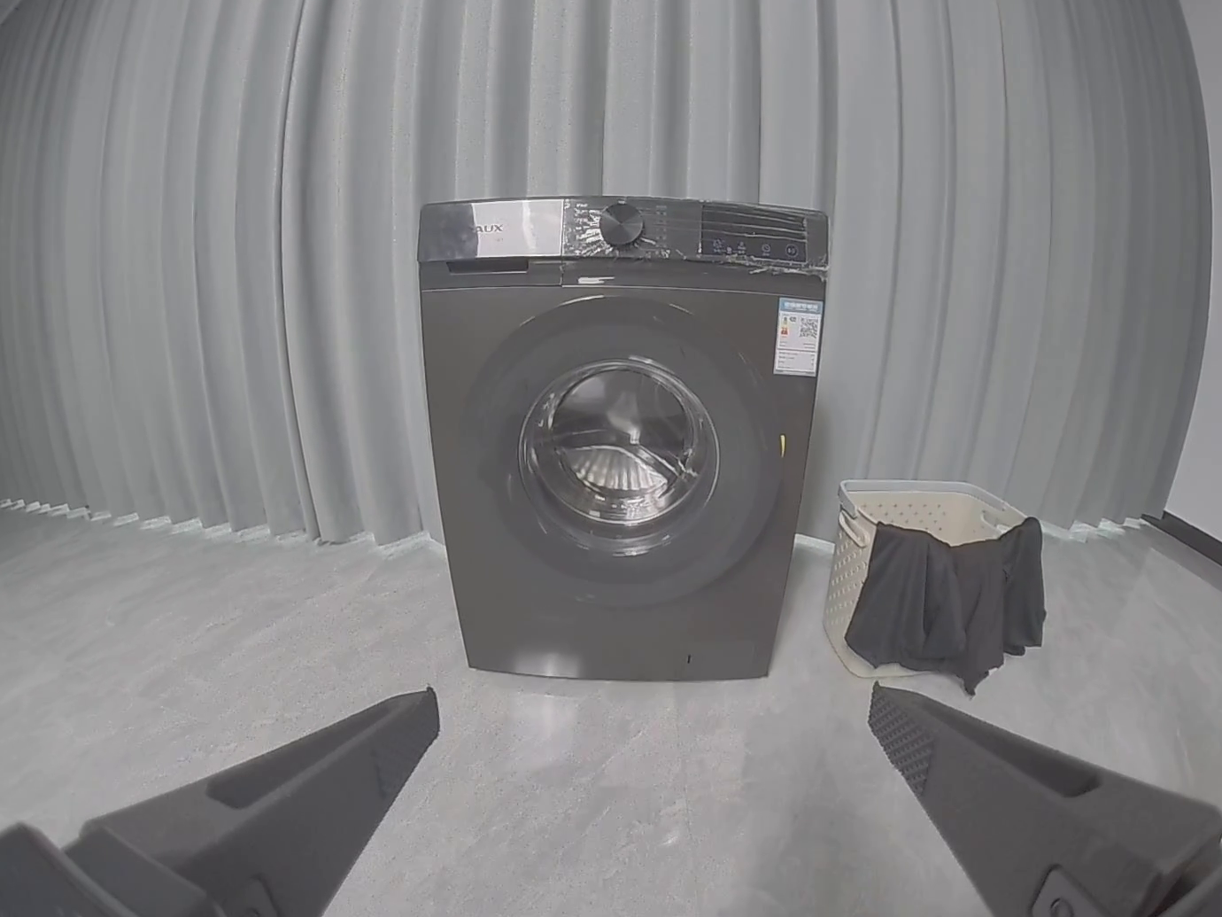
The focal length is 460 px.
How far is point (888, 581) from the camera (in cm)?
74.1
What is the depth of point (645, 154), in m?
1.00
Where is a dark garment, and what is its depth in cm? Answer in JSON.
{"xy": [942, 609], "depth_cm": 71.8}
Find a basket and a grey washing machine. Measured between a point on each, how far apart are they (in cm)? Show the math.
Basket: at (948, 509), depth ≈ 98.7 cm
Grey washing machine: at (623, 353), depth ≈ 65.6 cm
Offset across the image ≈ 81.2 cm
Depth offset = 98.7 - 65.6 = 33.1 cm
Total distance = √(offset across the image² + depth offset²) = √(81.2² + 33.1²) = 87.7 cm
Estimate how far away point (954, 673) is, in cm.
83.3
